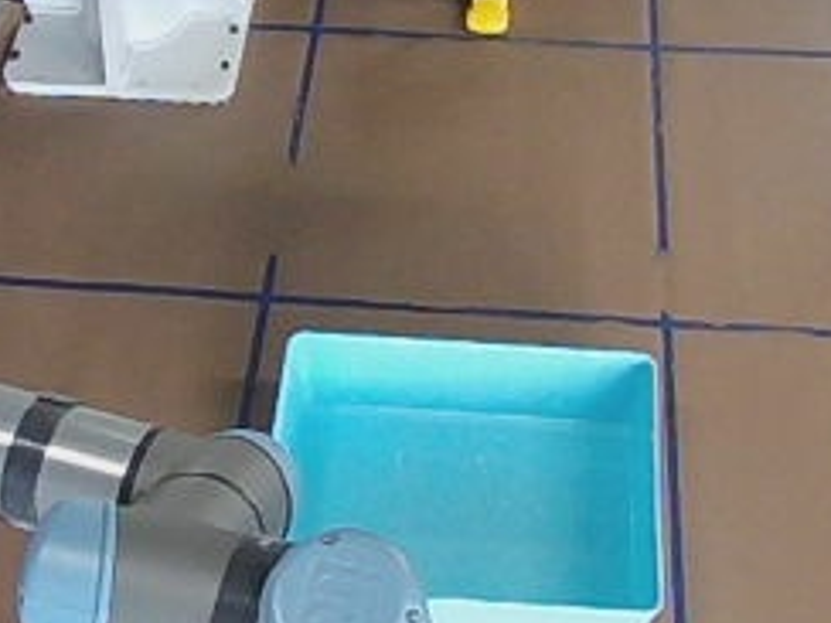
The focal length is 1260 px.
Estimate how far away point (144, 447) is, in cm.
71.6
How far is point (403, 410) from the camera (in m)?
1.175
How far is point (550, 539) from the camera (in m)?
1.097
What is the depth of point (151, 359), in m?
1.214
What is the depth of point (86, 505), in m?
0.609
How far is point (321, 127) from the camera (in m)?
1.393
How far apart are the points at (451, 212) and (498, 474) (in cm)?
32.2
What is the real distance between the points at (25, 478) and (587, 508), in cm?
54.8
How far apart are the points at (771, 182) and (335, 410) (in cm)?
54.1
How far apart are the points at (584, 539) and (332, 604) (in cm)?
57.2
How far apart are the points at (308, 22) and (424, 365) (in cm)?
56.2
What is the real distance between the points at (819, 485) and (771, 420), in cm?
7.8
